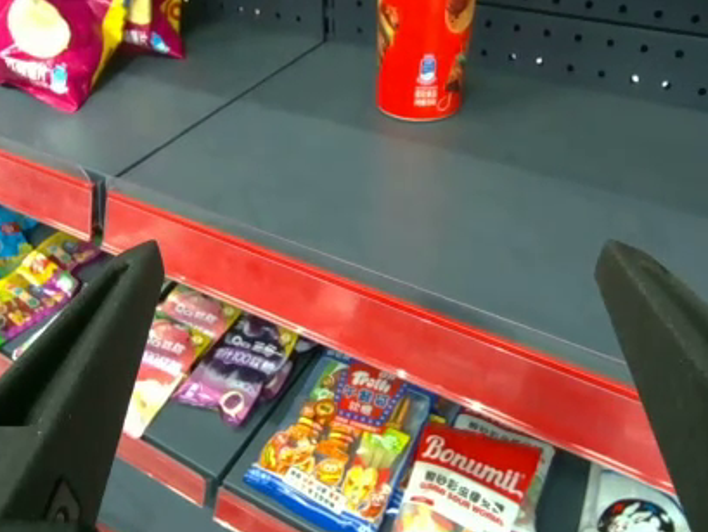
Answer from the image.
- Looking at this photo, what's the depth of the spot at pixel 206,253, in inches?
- Roughly 13.3in.
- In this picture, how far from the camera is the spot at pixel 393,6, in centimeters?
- Roughly 38.4cm.
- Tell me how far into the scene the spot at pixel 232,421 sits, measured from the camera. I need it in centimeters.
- Roughly 71.0cm.
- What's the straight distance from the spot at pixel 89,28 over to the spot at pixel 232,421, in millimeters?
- Roughly 471mm.
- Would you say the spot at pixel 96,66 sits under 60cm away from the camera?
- Yep.
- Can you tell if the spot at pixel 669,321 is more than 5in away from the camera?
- Nope.
